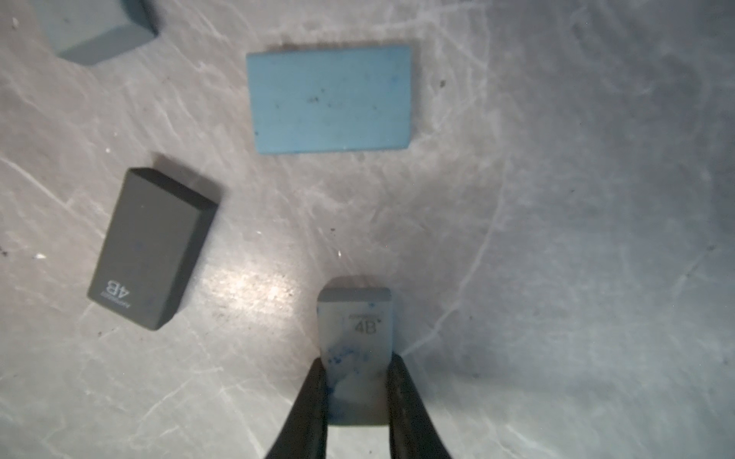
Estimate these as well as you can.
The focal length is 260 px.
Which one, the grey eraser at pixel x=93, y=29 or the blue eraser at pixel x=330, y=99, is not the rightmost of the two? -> The grey eraser
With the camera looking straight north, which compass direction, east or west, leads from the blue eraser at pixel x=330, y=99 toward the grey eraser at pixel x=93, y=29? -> West
